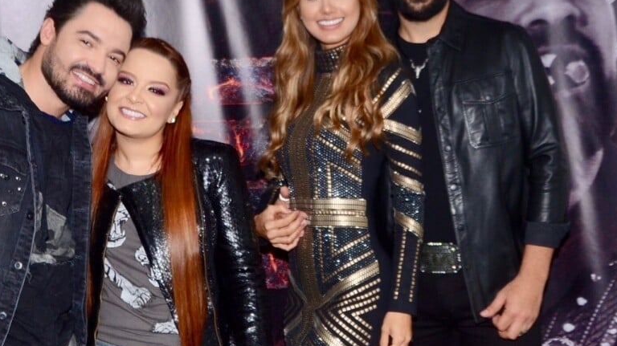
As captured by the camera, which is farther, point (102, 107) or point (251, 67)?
point (251, 67)

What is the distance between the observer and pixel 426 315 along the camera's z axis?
3.11 m

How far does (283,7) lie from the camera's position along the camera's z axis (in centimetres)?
304

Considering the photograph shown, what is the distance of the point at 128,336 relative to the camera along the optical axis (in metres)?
2.68

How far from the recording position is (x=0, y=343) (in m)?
2.39

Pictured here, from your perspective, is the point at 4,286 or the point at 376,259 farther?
the point at 376,259

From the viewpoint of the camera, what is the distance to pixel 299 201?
2939 millimetres

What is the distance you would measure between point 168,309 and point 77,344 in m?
0.29

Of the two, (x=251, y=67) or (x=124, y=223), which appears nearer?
(x=124, y=223)

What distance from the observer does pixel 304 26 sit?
304 centimetres

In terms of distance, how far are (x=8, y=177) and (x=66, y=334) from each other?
51 centimetres

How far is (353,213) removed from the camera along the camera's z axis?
9.32ft

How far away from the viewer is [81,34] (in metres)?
2.60

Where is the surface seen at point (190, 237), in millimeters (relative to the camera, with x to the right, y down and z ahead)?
(-356, 195, 2661)

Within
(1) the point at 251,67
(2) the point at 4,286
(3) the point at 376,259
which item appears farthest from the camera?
(1) the point at 251,67

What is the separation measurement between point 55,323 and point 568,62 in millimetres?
2385

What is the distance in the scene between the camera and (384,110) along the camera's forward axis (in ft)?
9.32

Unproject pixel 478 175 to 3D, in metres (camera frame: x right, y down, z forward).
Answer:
(0.59, 0.01, 3.10)

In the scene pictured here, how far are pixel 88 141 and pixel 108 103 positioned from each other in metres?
0.13

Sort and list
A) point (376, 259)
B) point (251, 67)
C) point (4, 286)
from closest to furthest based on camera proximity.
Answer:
point (4, 286) → point (376, 259) → point (251, 67)

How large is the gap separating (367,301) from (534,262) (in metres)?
0.66

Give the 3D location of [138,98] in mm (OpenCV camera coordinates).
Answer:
(-523, -230, 2687)

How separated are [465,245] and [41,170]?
4.71 feet
